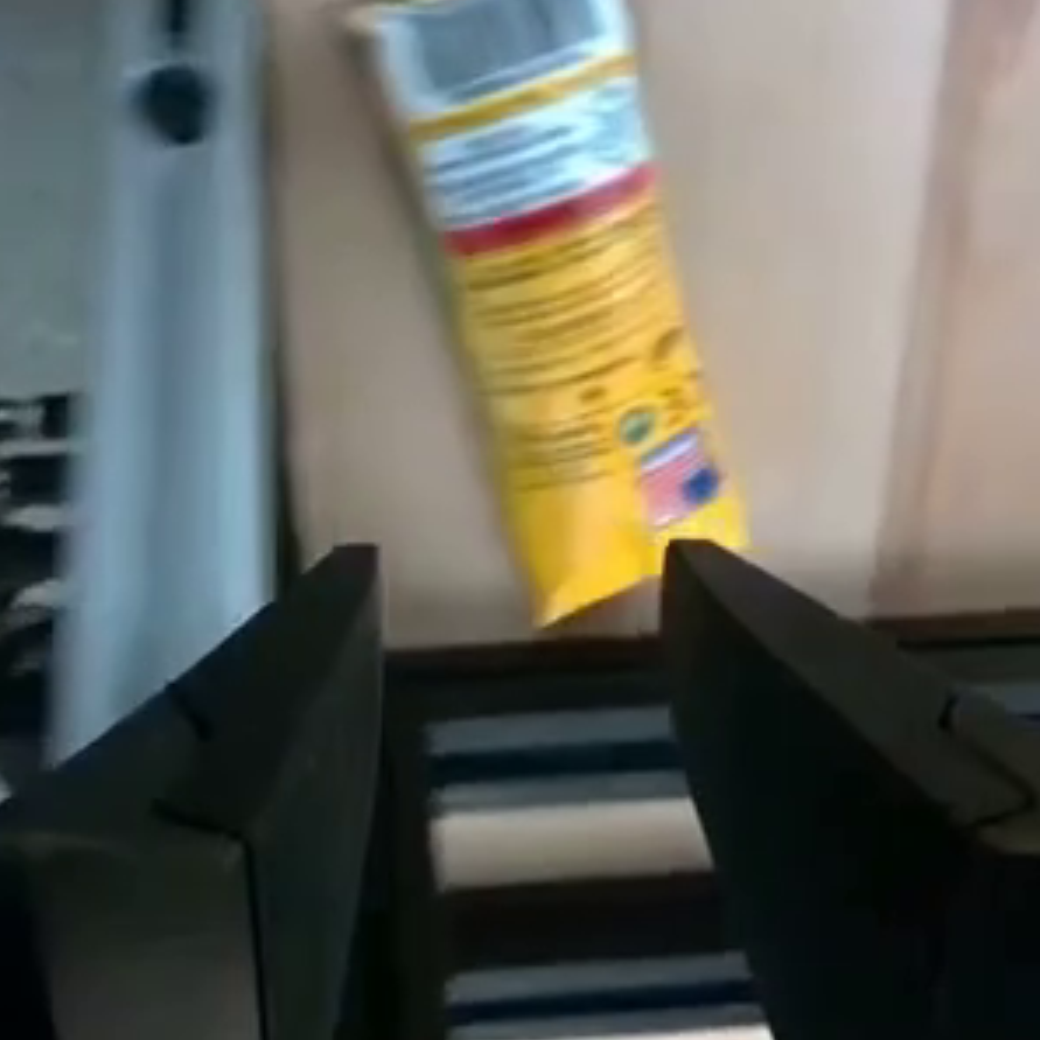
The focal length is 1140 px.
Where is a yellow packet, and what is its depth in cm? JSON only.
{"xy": [530, 264], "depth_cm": 16.0}
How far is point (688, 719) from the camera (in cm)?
10.0
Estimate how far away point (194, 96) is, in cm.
15.2
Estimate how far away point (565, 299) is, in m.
0.162
